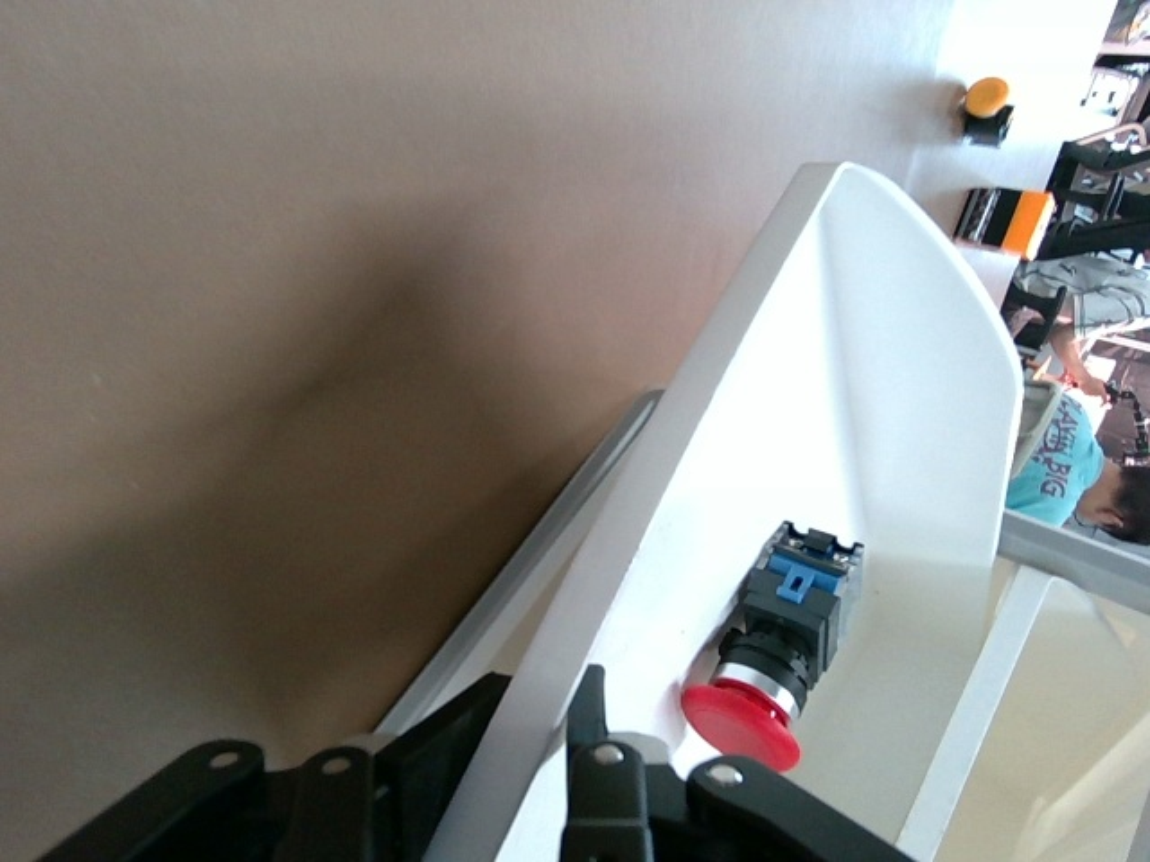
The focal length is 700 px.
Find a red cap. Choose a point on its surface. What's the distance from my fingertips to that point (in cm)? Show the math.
Where the fingertips would meet: pixel (536, 701), depth ≈ 16.4 cm
Red cap: pixel (732, 713), depth ≈ 22.0 cm
Forward = object depth - fingertip depth = 22.0 - 16.4 = 5.6 cm
Right of the fingertips ≈ 5.8 cm
Down from the fingertips ≈ 2.5 cm
Distance = sqrt(forward^2 + right^2 + down^2) = sqrt(5.6^2 + 5.8^2 + 2.5^2) = 8.4 cm
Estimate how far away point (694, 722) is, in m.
0.235
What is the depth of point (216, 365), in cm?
21.2
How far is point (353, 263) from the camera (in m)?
0.235
